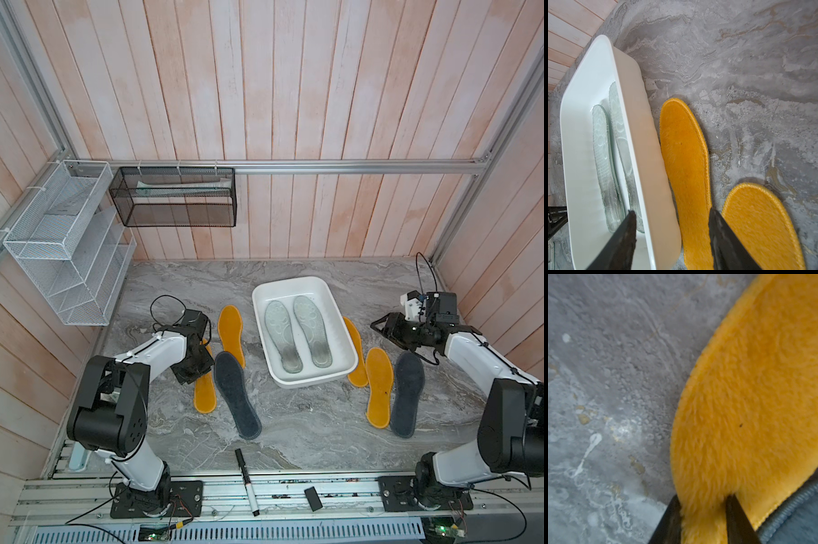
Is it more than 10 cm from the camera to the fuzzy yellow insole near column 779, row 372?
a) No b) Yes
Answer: a)
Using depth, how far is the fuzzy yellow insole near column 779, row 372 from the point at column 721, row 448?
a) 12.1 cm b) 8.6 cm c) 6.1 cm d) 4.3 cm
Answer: d)
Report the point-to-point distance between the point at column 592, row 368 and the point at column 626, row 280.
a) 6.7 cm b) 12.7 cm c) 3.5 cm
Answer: c)
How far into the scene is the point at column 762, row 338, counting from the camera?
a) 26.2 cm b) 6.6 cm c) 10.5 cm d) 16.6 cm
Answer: b)
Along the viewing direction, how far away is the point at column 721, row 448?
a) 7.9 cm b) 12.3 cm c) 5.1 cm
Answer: a)
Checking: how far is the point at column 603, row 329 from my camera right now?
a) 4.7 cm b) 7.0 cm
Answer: b)
